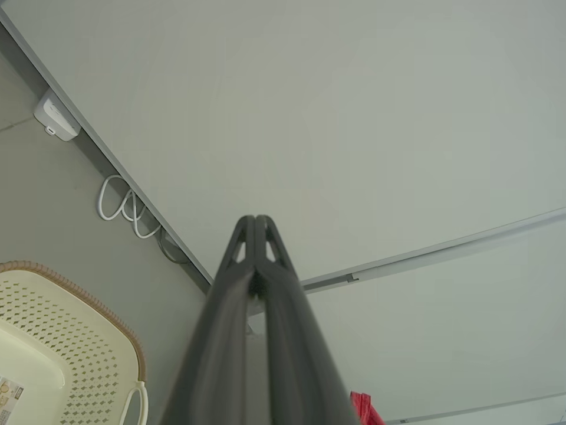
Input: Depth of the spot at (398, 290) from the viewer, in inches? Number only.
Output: 37.5
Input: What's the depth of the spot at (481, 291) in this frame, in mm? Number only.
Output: 949
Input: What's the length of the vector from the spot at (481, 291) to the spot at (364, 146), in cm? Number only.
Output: 66.3
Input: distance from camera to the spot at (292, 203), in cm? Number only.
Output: 74.9
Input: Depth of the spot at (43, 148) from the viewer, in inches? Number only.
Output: 22.3
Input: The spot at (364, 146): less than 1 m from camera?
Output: Yes
